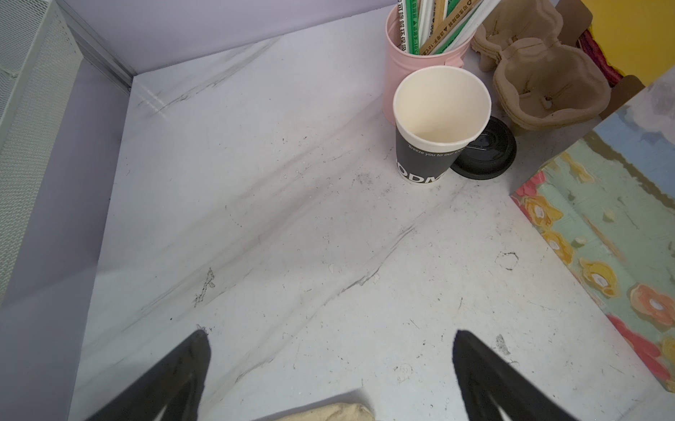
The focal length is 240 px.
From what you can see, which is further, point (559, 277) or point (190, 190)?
point (190, 190)

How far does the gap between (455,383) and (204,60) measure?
0.62 metres

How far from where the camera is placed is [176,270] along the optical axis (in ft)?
1.10

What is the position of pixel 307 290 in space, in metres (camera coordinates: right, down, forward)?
(-0.037, 0.092, 0.302)

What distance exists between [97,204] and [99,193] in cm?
1.8

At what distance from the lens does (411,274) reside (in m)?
0.29

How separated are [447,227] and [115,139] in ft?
1.91

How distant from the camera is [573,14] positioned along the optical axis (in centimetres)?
32.1

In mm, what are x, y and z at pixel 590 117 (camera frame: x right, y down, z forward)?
(279, -97, 272)

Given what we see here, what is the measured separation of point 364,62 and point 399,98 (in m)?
0.20

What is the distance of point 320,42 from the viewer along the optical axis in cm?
43.5

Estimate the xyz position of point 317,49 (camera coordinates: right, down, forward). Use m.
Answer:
(-0.036, -0.271, 0.430)

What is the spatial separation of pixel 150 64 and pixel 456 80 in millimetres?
596

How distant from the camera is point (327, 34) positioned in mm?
439

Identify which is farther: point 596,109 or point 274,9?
point 274,9

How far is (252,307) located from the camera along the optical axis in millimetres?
305

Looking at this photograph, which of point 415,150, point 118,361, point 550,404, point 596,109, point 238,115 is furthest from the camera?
point 238,115

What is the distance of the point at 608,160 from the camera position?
0.19 meters

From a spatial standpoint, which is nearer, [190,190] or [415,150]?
[415,150]

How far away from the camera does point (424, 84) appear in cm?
25.3

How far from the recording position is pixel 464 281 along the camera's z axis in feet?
0.92

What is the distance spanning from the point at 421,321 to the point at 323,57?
0.41 metres

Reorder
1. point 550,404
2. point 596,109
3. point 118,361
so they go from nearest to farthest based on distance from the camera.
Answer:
1. point 550,404
2. point 596,109
3. point 118,361
